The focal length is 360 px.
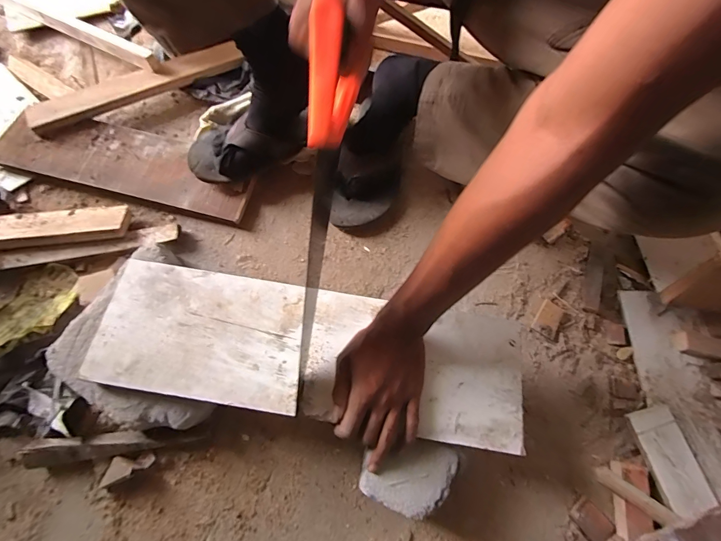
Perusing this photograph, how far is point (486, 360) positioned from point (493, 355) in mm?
11

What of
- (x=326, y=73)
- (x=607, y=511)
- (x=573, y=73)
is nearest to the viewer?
(x=573, y=73)

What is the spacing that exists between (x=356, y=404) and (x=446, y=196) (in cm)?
37.6

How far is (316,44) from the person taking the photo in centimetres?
26.4

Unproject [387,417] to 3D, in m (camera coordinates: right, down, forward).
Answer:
(0.028, 0.154, 0.372)

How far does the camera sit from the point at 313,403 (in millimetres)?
397

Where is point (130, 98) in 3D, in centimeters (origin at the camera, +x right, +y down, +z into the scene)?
(-39.2, -29.2, 61.0)

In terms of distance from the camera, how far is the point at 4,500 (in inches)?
16.63

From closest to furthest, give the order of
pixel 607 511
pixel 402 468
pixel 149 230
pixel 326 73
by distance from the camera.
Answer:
pixel 326 73
pixel 402 468
pixel 607 511
pixel 149 230

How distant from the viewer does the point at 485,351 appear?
425mm

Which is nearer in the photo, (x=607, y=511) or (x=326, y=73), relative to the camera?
(x=326, y=73)

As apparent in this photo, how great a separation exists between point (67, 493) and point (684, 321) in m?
0.848

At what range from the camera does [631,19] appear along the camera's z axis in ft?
0.537

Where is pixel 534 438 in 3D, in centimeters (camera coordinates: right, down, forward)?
(22.7, 22.0, 46.1)

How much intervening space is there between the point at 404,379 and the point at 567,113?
278mm

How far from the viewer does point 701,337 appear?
1.639 feet

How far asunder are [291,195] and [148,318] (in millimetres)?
282

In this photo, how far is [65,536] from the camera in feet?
1.352

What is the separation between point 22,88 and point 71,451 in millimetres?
653

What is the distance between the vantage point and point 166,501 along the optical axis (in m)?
0.428

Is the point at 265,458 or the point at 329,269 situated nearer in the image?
the point at 265,458

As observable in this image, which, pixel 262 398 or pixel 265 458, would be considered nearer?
pixel 262 398

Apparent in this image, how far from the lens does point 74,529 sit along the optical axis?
1.360 feet
